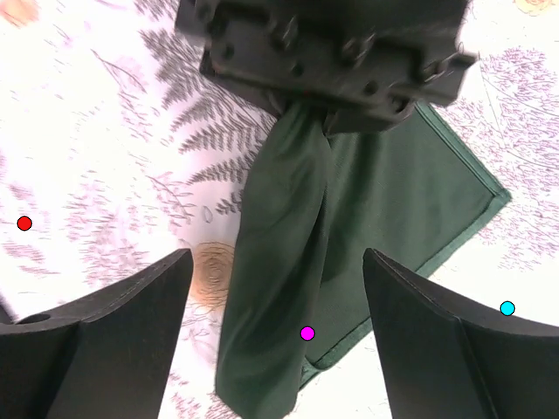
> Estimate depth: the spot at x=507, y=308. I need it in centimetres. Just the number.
21.1
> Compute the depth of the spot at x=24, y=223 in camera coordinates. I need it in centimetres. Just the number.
19.2
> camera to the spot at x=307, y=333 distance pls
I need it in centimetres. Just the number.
18.9
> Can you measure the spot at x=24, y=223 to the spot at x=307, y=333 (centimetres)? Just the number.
17.1
